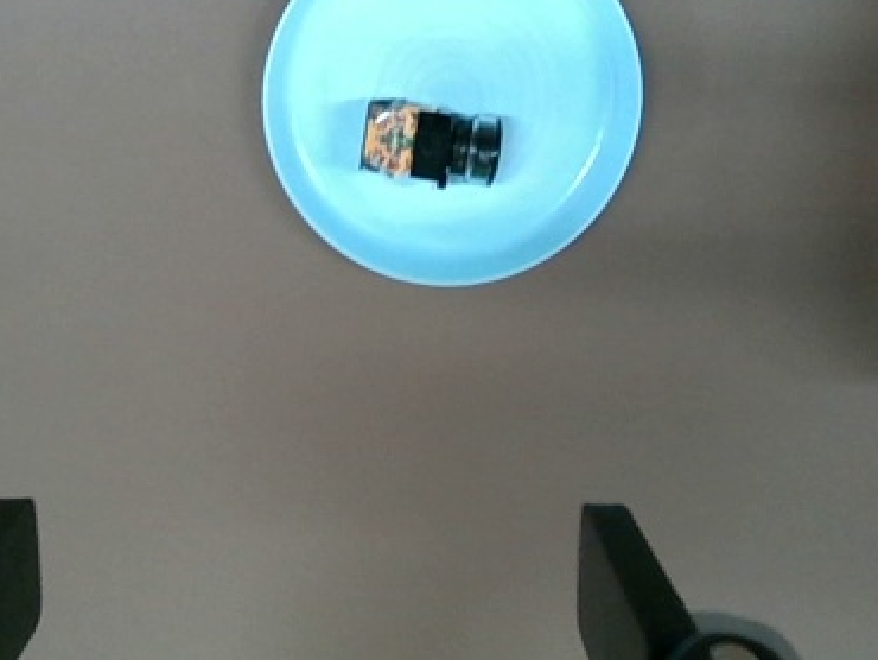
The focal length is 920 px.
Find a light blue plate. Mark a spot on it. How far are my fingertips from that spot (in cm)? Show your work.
Where the fingertips would meet: at (308, 552), depth ≈ 16.4 cm
Light blue plate: at (461, 10), depth ≈ 45.4 cm
Forward = object depth - fingertip depth = 45.4 - 16.4 = 29.0 cm
Right of the fingertips ≈ 5.7 cm
Down from the fingertips ≈ -15.8 cm
Straight-line distance = √(forward² + right² + down²) = √(29.0² + 5.7² + (-15.8)²) = 33.5 cm
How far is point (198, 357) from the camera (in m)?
0.504
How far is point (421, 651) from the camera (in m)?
0.545
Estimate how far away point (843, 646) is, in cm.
54.2
